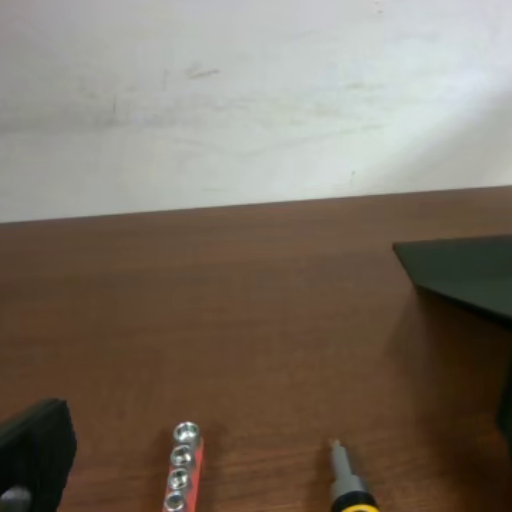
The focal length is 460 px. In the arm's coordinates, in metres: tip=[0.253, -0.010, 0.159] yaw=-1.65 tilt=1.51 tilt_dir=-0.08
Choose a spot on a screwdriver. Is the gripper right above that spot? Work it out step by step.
Screwdriver: at (347, 485)
Going straight down, the gripper lands: below the image
Error right in the image ≈ 0.024 m
Error up in the image ≈ 0.086 m
Image right, in the arm's axes = (cos(yaw), sin(yaw)) = (cos(-1.65), sin(-1.65)) = (-0.079, -0.997)
Image up, in the arm's axes = (-sin(yaw), cos(yaw)) = (0.997, -0.079)
Move = error right × image right + error up × image up = 0.024 × (-0.079, -0.997) + 0.086 × (0.997, -0.079) = (0.084, -0.031) m
Goal = tip + move = (0.253, -0.010) + (0.084, -0.031) = (0.337, -0.041) m
Length of the move = √(0.084² + (-0.031)²) = 0.090 m
Lined up (within 0.02 m)? 0.090 ≥ 0.02, so no
